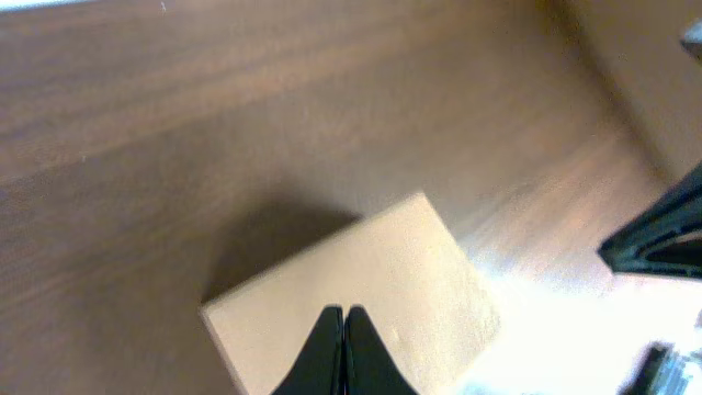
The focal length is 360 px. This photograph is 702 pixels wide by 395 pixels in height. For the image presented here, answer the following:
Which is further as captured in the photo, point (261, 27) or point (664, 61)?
point (664, 61)

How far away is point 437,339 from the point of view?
0.272 m

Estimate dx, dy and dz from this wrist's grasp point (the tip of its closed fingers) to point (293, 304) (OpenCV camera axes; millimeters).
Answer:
(-39, 37, 143)

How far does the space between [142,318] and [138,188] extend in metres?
0.111

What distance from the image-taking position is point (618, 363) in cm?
50.5

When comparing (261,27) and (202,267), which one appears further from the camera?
(261,27)

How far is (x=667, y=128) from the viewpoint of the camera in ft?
2.342

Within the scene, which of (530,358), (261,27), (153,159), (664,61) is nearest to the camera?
(153,159)

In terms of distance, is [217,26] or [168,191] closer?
[168,191]

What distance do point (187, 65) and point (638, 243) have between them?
0.394 meters

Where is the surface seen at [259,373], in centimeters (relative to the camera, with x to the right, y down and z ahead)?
(-5.8, 10.8, 21.8)

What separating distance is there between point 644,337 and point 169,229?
68.3cm

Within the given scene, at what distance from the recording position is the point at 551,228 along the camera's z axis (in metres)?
0.524

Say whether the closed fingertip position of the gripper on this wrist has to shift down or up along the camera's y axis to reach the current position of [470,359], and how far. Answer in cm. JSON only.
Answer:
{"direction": "down", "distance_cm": 9.2}

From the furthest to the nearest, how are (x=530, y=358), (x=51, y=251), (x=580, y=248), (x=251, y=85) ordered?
1. (x=580, y=248)
2. (x=530, y=358)
3. (x=251, y=85)
4. (x=51, y=251)

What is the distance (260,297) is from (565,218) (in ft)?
1.638

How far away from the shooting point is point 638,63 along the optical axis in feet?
2.347

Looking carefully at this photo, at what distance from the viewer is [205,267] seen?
12.43 inches

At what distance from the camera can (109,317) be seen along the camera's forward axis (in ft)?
0.909

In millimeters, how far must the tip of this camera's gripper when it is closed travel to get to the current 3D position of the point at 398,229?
197

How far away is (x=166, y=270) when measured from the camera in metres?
0.302

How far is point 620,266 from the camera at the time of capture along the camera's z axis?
0.604 feet

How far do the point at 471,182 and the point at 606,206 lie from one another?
0.972 ft

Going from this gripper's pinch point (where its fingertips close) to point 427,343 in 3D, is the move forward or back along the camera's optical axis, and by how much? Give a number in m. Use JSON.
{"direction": "forward", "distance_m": 0.172}

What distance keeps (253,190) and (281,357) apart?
6.93 inches

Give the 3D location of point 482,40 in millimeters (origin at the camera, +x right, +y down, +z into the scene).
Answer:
(211, -259, 579)

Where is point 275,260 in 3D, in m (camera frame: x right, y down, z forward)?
(-0.074, 0.060, 0.343)
